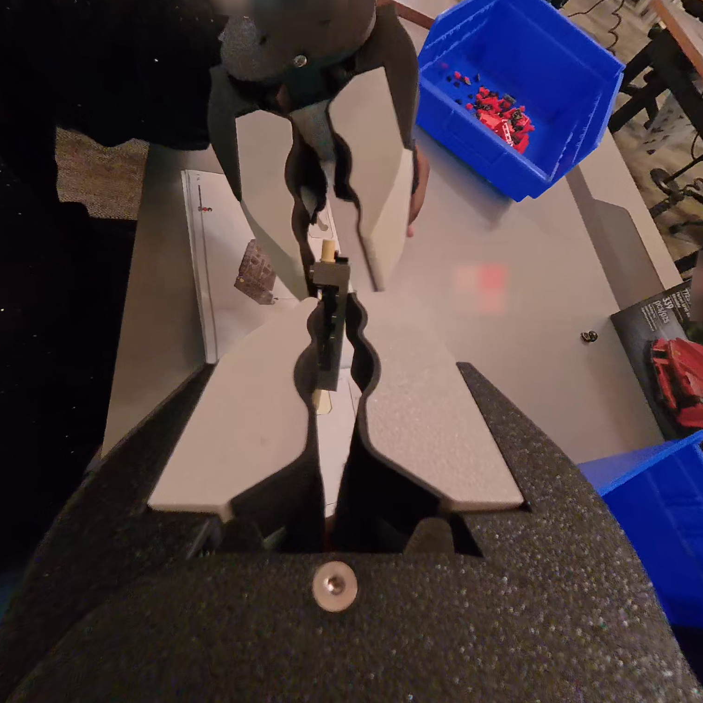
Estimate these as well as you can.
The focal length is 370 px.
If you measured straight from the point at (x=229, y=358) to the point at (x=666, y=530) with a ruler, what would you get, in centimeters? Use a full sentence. The point at (x=666, y=530) lies at a distance from the point at (x=229, y=358) of about 39.3 centimeters.
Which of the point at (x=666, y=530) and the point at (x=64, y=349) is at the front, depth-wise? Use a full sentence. Between the point at (x=666, y=530) and the point at (x=64, y=349), the one that comes first in depth is the point at (x=64, y=349).
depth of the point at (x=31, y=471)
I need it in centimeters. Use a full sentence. The point at (x=31, y=471) lies at roughly 24.7 centimeters from the camera.
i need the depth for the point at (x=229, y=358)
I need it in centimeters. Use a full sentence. The estimated depth of the point at (x=229, y=358) from the camera is 9.6 centimeters.
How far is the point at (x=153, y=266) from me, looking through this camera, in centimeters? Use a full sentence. The depth at the point at (x=153, y=266) is 26.5 centimeters.
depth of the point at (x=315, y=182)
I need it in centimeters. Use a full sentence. The distance from the camera to the point at (x=315, y=182) is 18.5 centimeters.
